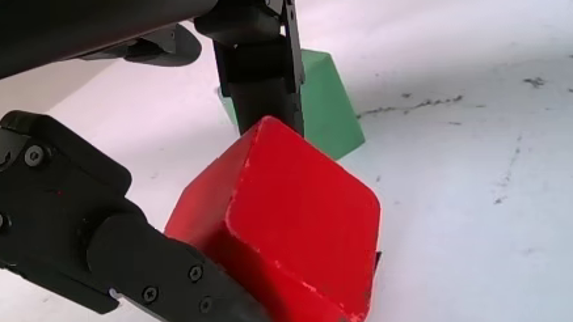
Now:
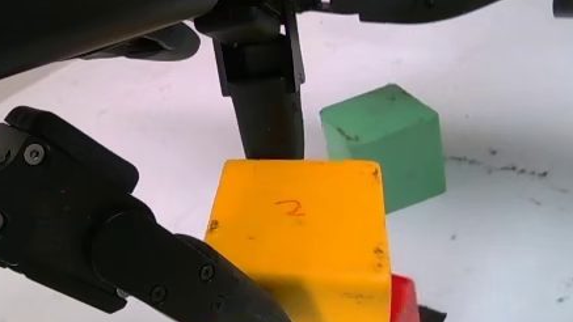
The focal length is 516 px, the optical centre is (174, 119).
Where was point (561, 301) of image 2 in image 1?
[499, 202]
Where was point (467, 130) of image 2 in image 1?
[378, 85]
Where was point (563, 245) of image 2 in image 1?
[490, 151]
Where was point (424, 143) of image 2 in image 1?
[324, 88]
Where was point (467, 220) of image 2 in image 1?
[390, 159]
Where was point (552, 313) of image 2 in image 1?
[493, 216]
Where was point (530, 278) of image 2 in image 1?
[463, 191]
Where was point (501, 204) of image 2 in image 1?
[422, 136]
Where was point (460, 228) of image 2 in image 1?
[385, 168]
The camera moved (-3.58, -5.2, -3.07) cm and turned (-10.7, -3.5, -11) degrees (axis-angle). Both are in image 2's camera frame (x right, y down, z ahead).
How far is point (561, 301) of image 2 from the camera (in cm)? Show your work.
Match in image 1: (499, 202)
Lens distortion: small
Corrected for the turn = (499, 202) rotated by (10.7, 3.5, 11) degrees = (523, 171)
Disparity in y = 171 - 301 = -130 px
Pixels from centre = 171 - 119 = 52 px
Depth = (focal length × move down - pixels from centre × move ahead) / disparity = (516 × (-5.2) - 52 × (-3.07)) / (-130) = (-2683.2 - (-159.64)) / (-130) = -2523.56 / (-130) = 19.4 cm
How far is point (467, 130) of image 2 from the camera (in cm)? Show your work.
Match in image 1: (378, 85)
Lens distortion: small
Corrected for the turn = (378, 85) rotated by (10.7, 3.5, 11) degrees = (433, 30)
Disparity in y = 30 - 130 = -100 px
Pixels from centre = 30 - 119 = -89 px
Depth = (focal length × move down - pixels from centre × move ahead) / disparity = (516 × (-5.2) - (-89) × (-3.07)) / (-100) = (-2683.2 - 273.23) / (-100) = -2956.43 / (-100) = 29.6 cm
